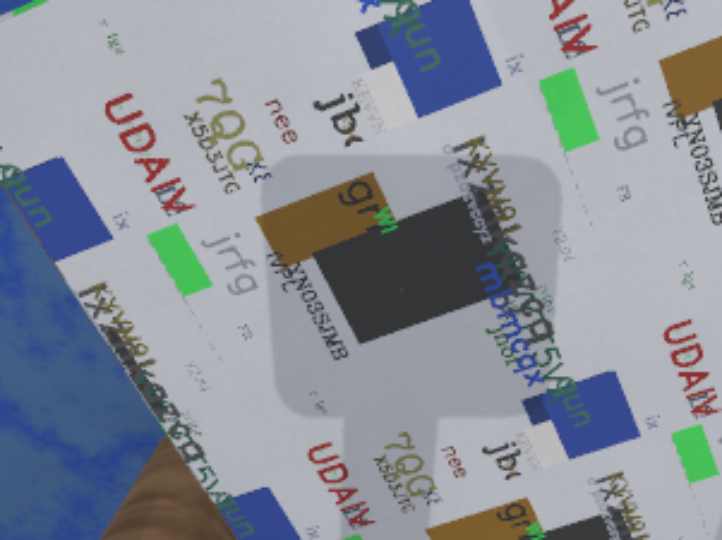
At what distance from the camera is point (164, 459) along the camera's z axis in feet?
0.633

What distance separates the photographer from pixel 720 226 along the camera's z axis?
0.124 m

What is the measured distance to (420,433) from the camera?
14.6cm

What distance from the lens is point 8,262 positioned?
19.7 centimetres

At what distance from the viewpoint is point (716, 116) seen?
118mm

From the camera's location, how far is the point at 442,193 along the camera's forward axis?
129 mm

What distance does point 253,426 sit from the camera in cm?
15.0

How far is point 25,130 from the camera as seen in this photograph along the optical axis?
135mm
